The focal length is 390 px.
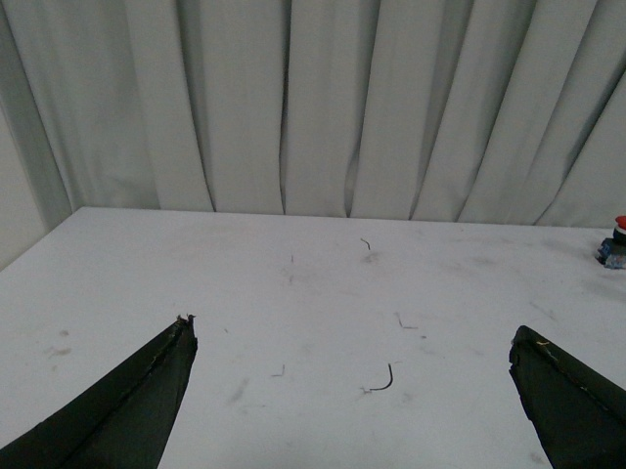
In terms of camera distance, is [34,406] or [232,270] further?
[232,270]

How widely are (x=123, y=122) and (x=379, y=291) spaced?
18.69 inches

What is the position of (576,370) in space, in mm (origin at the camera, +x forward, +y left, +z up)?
(81, -55, -27)

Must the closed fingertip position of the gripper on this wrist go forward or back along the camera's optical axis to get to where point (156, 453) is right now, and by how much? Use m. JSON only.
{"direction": "back", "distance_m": 0.018}

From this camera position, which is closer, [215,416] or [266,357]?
[215,416]

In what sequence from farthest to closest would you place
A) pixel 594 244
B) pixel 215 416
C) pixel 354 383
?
pixel 594 244 > pixel 354 383 > pixel 215 416

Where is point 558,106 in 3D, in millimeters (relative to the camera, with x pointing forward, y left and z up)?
(566, -359, 195)

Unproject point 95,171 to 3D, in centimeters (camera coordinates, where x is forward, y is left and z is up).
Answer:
(66.2, 37.3, 11.7)

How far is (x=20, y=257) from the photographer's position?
0.57 metres

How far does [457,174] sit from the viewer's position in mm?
642

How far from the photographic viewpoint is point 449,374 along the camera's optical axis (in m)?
0.41

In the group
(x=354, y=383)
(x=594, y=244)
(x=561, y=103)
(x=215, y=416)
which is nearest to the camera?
(x=215, y=416)

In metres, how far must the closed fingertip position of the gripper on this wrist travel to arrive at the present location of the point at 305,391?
0.31

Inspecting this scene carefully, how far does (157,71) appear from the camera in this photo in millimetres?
544

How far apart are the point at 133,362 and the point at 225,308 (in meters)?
0.42

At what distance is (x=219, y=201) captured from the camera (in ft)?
2.26

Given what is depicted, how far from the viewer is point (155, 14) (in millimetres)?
504

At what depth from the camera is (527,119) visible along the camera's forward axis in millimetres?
568

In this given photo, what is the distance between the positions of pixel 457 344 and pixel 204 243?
394mm

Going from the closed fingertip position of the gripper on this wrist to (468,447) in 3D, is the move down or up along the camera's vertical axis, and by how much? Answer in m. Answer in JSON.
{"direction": "down", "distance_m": 0.163}

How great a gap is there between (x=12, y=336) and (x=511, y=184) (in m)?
0.73

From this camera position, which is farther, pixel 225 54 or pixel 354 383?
pixel 225 54

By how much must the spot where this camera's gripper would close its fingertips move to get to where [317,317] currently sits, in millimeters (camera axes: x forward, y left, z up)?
(382, 4, -74)

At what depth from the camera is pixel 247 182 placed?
2.157 feet

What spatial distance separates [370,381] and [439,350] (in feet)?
0.32

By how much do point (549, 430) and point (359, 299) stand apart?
43.3cm

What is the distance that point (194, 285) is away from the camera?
52.9 cm
